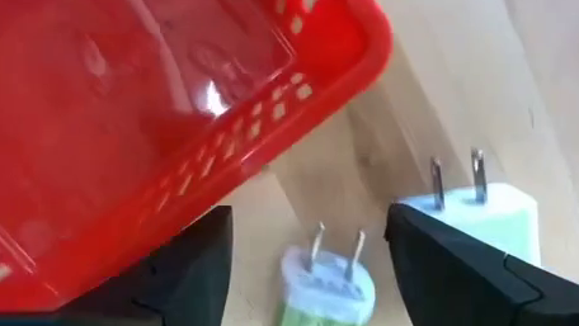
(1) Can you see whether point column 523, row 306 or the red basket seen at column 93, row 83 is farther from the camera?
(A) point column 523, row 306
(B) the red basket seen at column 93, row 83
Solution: (B)
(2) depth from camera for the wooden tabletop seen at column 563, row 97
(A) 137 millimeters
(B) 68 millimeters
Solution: (A)
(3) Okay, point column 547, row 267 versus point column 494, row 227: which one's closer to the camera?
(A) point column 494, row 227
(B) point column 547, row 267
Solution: (A)
